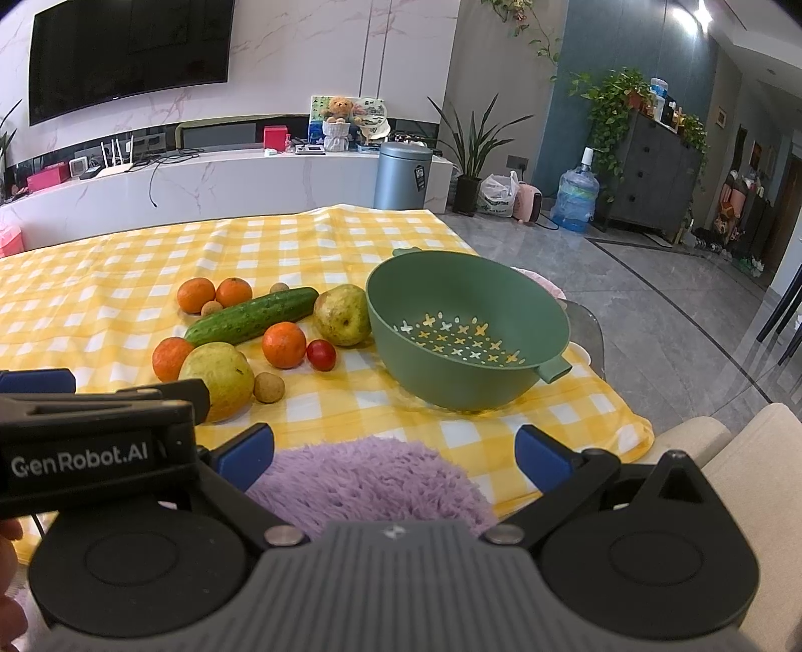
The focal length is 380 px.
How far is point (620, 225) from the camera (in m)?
2.53
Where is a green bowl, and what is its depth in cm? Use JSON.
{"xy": [466, 331], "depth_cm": 43.1}
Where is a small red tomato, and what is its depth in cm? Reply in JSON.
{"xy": [321, 354], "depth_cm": 34.6}
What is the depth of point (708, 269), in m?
2.40
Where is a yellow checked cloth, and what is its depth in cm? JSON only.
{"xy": [90, 306], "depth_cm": 37.1}
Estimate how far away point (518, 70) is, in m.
1.79
